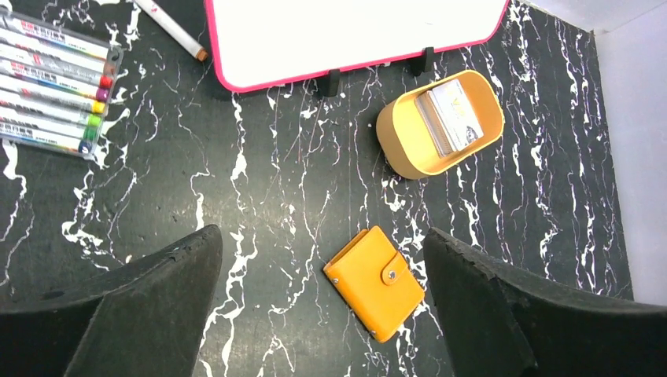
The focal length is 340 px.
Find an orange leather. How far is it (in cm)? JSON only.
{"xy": [366, 271], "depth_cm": 36.5}
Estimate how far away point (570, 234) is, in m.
0.562
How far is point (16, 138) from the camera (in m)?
0.258
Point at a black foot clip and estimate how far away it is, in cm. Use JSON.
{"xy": [420, 63], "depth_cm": 44.4}
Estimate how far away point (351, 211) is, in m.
0.389
